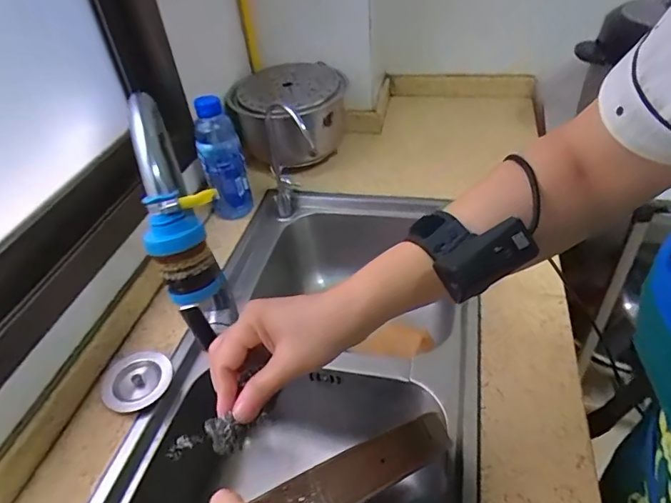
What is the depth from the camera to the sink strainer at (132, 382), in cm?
61.0
